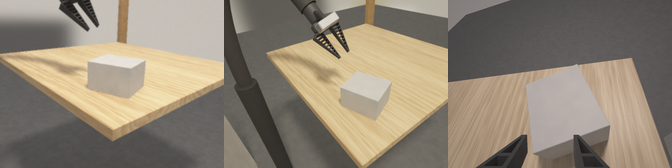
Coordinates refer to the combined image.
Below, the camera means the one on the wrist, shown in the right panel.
Query: What's the distance from my viewpoint to the box?
Result: I'd say 19.3 cm.
Query: Does the hand's line of travel pass the box at a distance of 3 cm or less?
Result: yes
